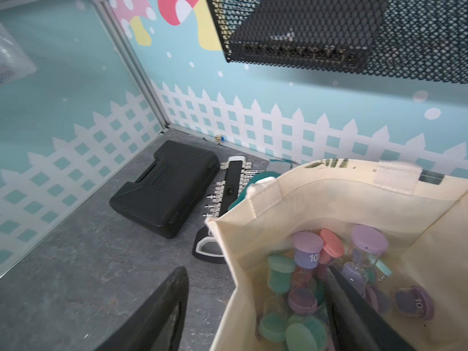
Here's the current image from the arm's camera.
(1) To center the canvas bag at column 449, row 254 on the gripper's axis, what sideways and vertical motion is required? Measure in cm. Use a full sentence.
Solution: It's 21.8 cm right and 9.2 cm down in the gripper's frame.
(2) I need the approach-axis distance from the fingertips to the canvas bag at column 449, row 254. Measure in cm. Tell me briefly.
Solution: Roughly 10.0 cm ahead of the tips.
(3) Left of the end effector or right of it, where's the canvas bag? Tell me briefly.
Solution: Right, judging by the image.
